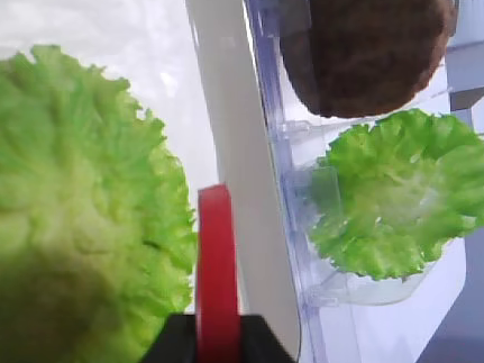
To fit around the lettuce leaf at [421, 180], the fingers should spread 4 in.
